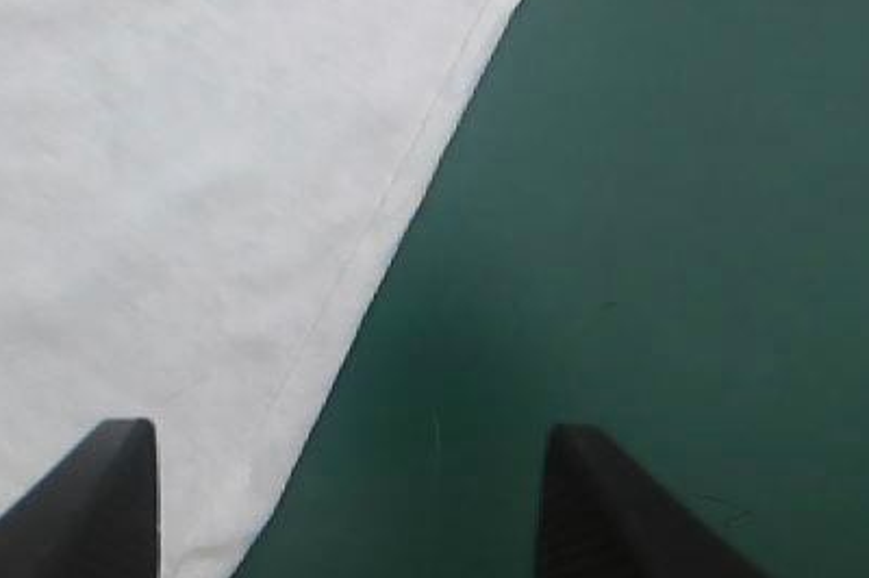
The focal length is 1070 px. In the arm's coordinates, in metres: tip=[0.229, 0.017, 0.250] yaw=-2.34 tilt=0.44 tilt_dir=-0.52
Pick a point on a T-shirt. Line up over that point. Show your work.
T-shirt: pixel (59, 72)
Spot straight below the gripper: (408, 375)
Error right in the picture ≈ -0.100 m
Error up in the picture ≈ 0.082 m
Picture right, in the arm's axes = (cos(yaw), sin(yaw)) = (cos(-2.34), sin(-2.34)) = (-0.696, -0.718)
Picture up, in the arm's axes = (-sin(yaw), cos(yaw)) = (0.718, -0.696)
Move = error right × picture right + error up × picture up = -0.100 × (-0.696, -0.718) + 0.082 × (0.718, -0.696) = (0.128, 0.015) m
Goal = tip + move = (0.229, 0.017) + (0.128, 0.015) = (0.357, 0.032) m
Distance to move = √(0.128² + 0.015²) = 0.129 m
Lined up before the move (within 0.02 m)? 0.129 ≥ 0.02, so no
